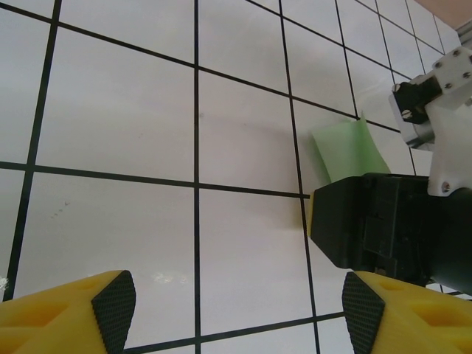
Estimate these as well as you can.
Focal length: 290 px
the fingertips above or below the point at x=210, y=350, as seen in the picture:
Above.
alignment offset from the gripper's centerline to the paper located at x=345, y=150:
11 centimetres right, then 4 centimetres down.
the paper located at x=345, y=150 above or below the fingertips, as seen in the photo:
Above.
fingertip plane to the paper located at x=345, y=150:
22 centimetres.
